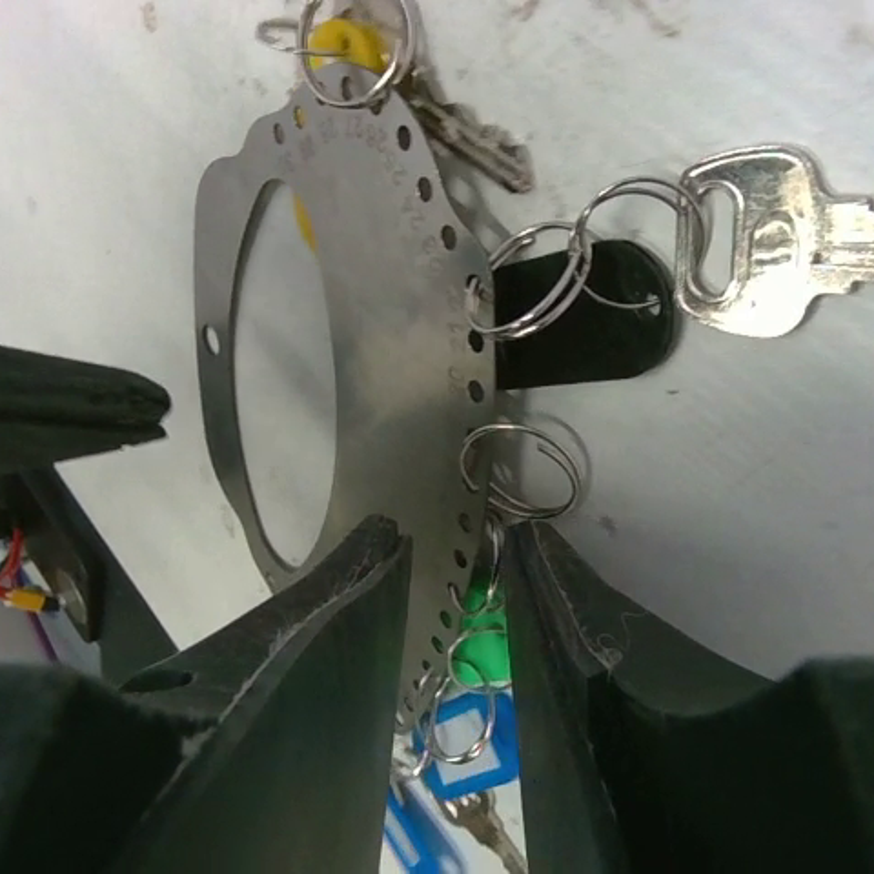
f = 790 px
**Quick one: is the gripper right or left of the black-tagged key near (607, 345) in the frame?**
left

**To reach the black-tagged key near (607, 345), does the silver key near (820, 244) need to go left or right, judging by the image?**
left

